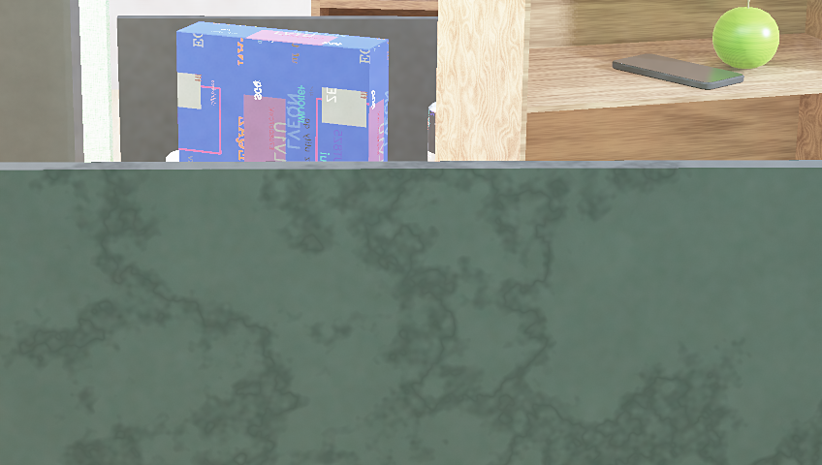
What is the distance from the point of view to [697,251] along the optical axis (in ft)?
4.846

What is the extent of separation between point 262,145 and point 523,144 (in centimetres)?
26.9

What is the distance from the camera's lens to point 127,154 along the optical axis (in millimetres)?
2888

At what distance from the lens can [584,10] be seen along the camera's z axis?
2344 millimetres

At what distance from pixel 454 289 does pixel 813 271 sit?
266 millimetres

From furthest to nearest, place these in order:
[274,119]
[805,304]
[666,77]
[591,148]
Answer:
1. [591,148]
2. [666,77]
3. [274,119]
4. [805,304]

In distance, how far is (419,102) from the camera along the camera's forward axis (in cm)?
289.5

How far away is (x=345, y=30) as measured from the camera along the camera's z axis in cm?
285.6

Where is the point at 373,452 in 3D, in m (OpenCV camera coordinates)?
(-0.028, 0.164, 1.507)

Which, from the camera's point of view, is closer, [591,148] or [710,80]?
[710,80]

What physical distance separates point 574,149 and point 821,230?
3.037ft

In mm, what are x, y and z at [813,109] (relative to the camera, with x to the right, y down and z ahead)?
(487, -148, 2442)

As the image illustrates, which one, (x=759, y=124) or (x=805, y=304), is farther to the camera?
(x=759, y=124)

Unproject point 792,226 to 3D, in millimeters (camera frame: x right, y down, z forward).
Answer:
(279, -5, 1476)

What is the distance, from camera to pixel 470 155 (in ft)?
7.295

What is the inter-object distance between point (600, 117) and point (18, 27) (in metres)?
1.780

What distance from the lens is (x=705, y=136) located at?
2.445m

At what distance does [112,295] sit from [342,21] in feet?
4.734

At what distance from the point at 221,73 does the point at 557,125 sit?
1.607 feet

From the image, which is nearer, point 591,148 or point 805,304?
point 805,304

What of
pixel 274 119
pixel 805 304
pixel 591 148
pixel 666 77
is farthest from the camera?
pixel 591 148

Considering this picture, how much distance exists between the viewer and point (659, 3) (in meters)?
2.373

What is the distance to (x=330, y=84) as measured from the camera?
2.014 metres
